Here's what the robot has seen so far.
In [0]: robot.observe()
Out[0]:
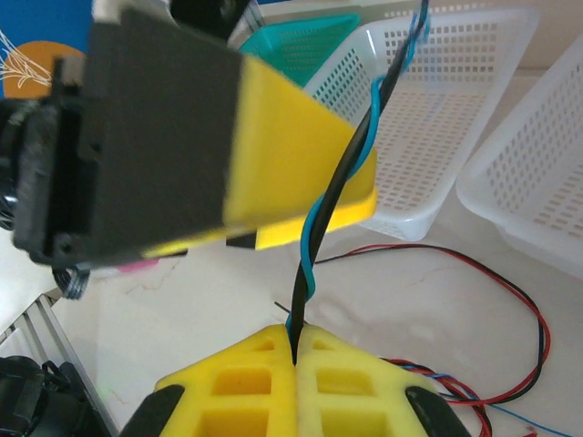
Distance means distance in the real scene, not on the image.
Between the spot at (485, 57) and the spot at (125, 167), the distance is 0.559 metres.
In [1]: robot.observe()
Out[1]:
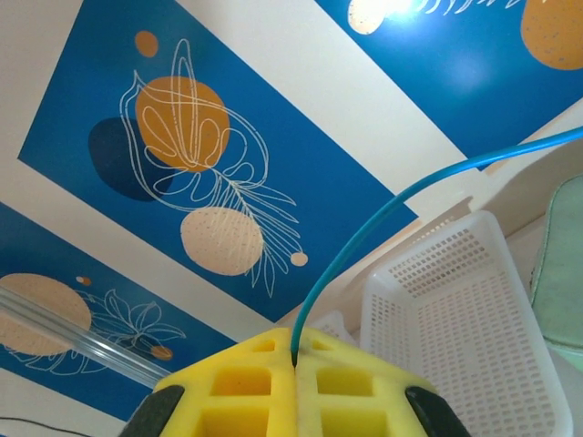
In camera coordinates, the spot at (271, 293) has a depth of 0.784 metres.
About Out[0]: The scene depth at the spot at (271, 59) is 0.776 metres.
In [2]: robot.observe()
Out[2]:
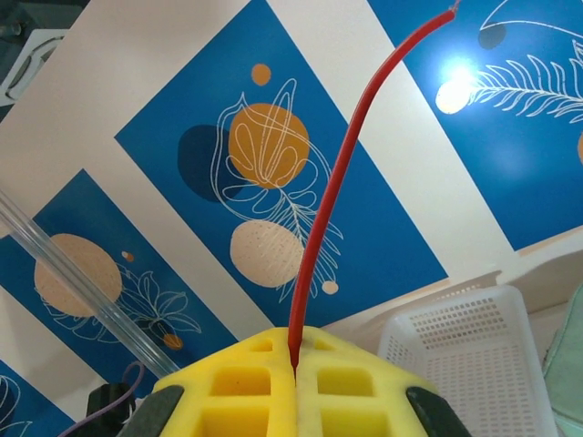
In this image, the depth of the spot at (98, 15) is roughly 0.632 metres.
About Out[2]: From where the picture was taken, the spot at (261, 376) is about 0.072 metres away.
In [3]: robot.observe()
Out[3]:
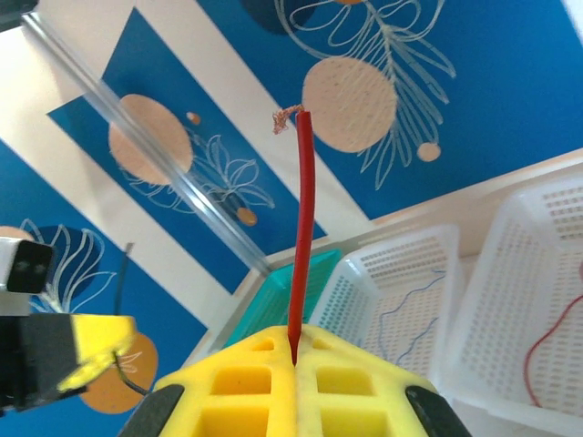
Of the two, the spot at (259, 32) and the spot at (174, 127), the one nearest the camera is the spot at (259, 32).
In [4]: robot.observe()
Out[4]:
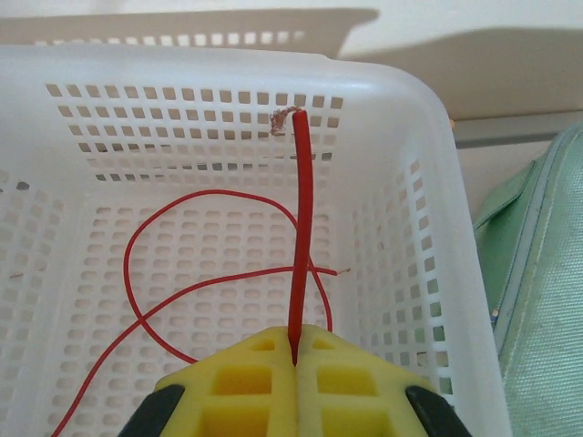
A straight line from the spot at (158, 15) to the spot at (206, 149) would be 0.080 metres long.
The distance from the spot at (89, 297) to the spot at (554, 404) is 0.258 metres.
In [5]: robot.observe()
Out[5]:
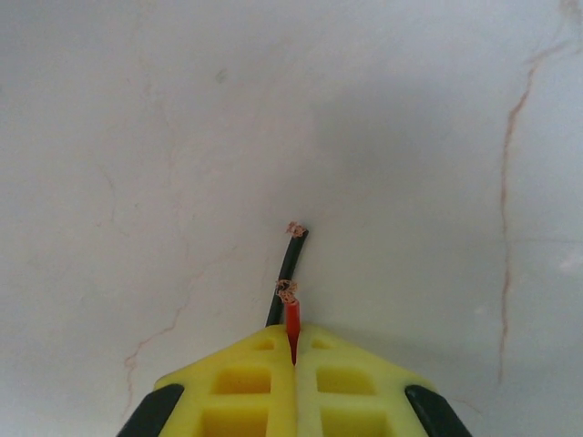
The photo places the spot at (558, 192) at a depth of 0.074 metres.
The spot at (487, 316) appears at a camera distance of 0.083 metres.
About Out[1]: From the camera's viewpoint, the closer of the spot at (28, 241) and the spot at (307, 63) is the spot at (307, 63).
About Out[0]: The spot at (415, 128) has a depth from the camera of 0.529 metres.
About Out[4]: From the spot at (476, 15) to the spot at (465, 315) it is 0.197 metres.
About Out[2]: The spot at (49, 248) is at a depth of 0.913 metres.
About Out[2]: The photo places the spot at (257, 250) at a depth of 0.786 metres.
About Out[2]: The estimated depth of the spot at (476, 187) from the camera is 0.614 metres.
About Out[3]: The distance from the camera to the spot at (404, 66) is 0.524 metres.
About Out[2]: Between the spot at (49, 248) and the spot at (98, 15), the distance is 0.591 metres.
